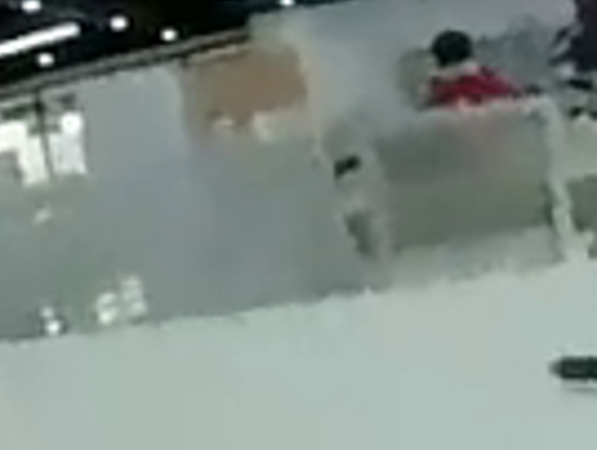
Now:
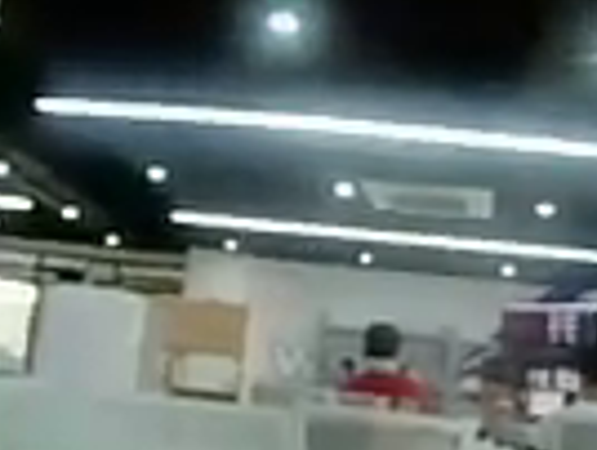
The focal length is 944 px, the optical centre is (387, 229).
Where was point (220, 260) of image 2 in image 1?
[282, 19]
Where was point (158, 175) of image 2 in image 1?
out of view
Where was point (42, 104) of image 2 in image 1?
out of view
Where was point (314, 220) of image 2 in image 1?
out of view
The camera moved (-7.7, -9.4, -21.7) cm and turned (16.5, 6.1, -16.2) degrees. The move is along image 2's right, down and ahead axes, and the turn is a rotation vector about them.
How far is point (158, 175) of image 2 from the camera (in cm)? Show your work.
Match in image 1: out of view, so can't triangulate
Estimated depth ~ 518.3 cm
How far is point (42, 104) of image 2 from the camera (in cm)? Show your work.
Match in image 1: out of view, so can't triangulate
Estimated depth ~ 506.3 cm
